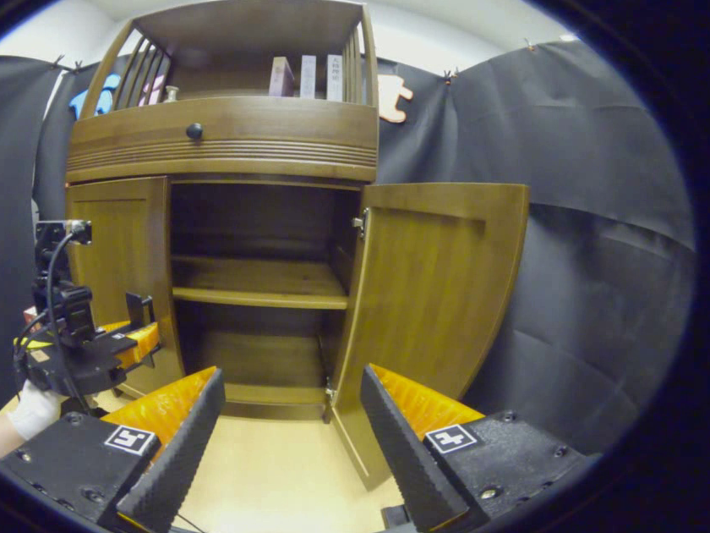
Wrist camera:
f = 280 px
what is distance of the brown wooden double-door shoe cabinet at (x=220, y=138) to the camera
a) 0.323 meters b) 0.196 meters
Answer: a
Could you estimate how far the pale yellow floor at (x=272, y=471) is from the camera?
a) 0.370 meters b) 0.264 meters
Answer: a
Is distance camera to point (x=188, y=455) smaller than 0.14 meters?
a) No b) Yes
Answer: b
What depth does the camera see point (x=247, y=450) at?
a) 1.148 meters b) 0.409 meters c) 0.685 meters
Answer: b
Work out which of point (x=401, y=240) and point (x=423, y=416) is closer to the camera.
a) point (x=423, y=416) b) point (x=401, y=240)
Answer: a
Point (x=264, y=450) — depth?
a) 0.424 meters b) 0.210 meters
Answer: a
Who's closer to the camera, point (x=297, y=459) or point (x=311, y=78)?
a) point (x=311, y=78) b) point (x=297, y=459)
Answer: b
